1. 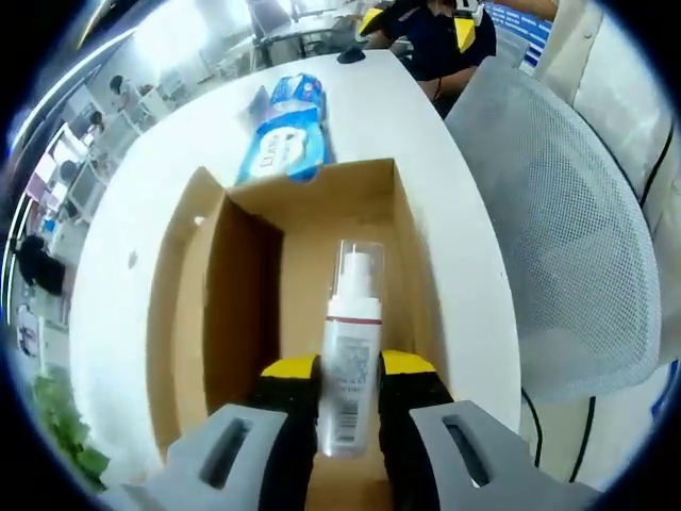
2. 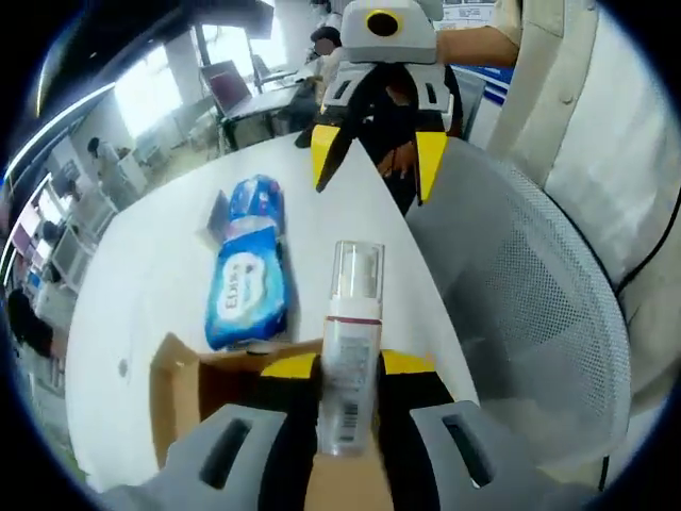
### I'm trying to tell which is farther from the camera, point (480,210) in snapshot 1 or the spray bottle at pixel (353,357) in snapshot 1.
Point (480,210) in snapshot 1.

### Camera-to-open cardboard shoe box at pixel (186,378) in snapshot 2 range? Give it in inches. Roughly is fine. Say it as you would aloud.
Seven inches.

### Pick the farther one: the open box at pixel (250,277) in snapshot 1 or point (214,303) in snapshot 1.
The open box at pixel (250,277) in snapshot 1.

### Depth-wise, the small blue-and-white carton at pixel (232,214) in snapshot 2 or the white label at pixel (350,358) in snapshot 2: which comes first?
The white label.

